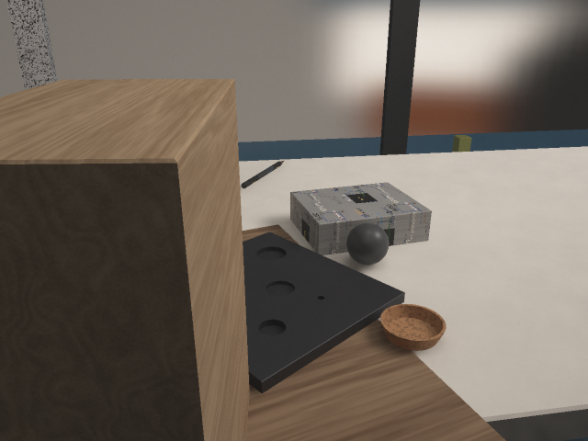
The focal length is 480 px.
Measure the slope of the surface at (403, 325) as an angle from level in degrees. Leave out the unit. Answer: 0
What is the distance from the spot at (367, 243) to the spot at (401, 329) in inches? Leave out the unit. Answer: 4.2
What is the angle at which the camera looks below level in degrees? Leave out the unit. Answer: 23
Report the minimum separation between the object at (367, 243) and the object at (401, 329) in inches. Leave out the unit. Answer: 3.1
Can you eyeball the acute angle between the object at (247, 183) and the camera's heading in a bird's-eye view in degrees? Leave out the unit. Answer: 23
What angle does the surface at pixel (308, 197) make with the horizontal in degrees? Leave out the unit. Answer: 0
